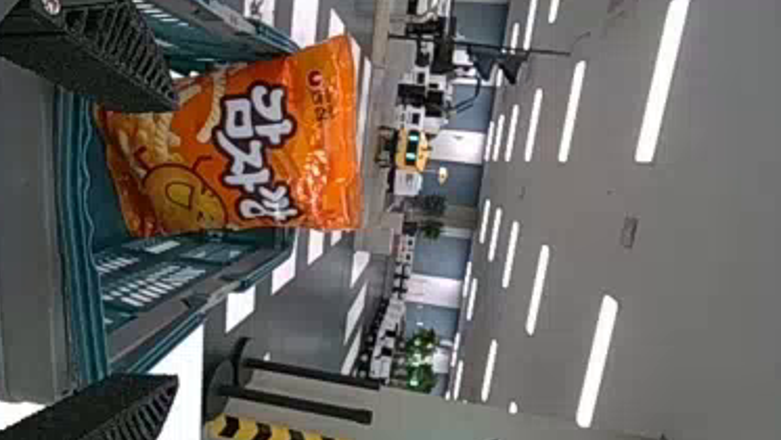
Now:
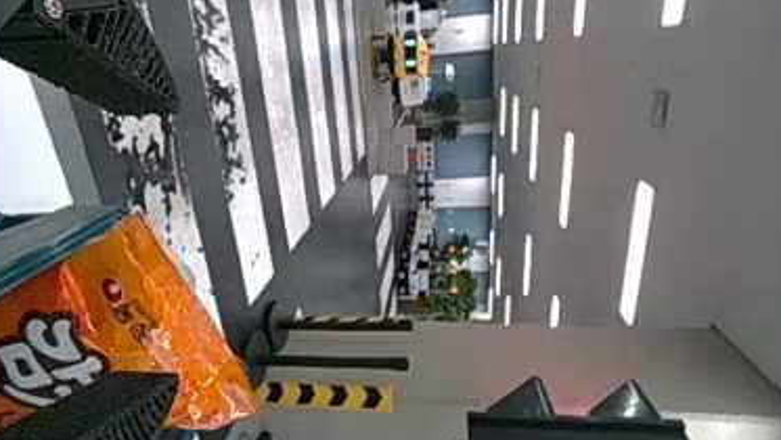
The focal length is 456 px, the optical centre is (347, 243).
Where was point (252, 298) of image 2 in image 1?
[229, 326]
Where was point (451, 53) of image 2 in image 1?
[445, 160]
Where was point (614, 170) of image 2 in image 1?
[583, 283]
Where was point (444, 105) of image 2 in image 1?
[432, 206]
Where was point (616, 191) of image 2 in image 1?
[583, 304]
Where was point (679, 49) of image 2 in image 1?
[652, 185]
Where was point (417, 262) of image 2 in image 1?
[382, 348]
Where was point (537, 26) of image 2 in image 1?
[526, 148]
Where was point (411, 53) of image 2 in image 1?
[412, 147]
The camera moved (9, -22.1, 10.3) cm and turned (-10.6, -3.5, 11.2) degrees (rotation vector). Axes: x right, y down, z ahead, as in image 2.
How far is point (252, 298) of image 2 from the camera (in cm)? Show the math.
In image 1: (229, 326)
Lens distortion: small
Without the rotation = (229, 326) rotated by (10.6, 3.5, -11.2) degrees = (270, 259)
Parallax in y = 259 - 298 = -39 px
Pixels from centre = 259 - 243 = 16 px
Depth = (focal length * move down - pixels from centre * move ahead) / parallax = (456 * (-22.1) - 16 * 10.3) / (-39) = (-10077.6 - 164.8) / (-39) = -10242.4 / (-39) = 262.6 cm
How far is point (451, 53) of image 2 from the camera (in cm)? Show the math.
In image 1: (445, 160)
Lens distortion: small
Without the rotation = (445, 160) rotated by (10.6, 3.5, -11.2) degrees = (453, 45)
Parallax in y = 45 - 53 = -8 px, too small to triangulate
Depth ≈ 1302.7 cm
